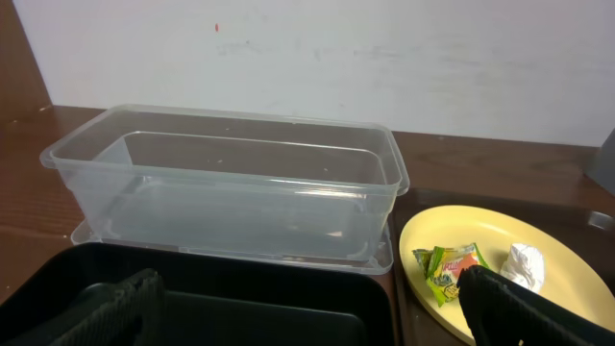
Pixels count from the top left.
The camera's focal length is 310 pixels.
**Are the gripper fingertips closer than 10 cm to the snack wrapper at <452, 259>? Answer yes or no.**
no

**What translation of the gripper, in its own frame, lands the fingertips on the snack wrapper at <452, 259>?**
12.8 cm to the right, 12.1 cm down, 14.6 cm forward

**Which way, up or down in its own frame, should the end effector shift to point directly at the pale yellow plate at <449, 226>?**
down

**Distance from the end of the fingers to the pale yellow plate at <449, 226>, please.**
31.0 cm

